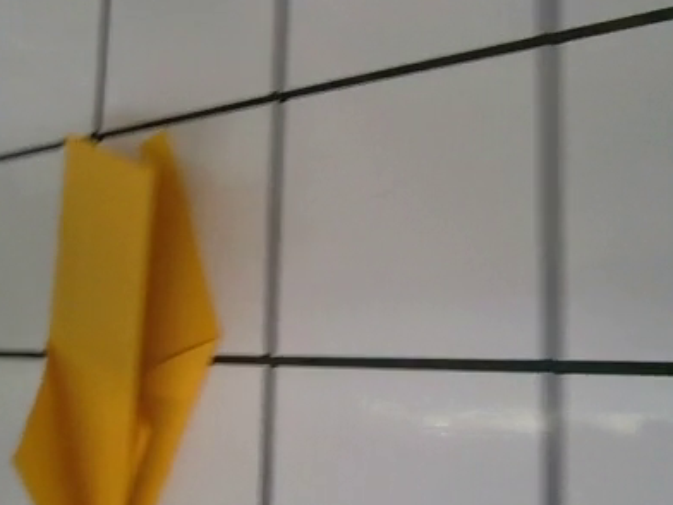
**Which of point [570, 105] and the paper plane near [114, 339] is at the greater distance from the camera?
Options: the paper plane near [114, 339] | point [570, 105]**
the paper plane near [114, 339]

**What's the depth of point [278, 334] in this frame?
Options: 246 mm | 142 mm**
246 mm

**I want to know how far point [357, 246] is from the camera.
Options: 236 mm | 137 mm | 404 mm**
236 mm

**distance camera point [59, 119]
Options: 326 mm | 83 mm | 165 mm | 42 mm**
326 mm

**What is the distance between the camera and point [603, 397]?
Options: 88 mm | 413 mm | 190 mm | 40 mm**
190 mm

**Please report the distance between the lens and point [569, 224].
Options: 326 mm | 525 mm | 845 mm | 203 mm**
203 mm

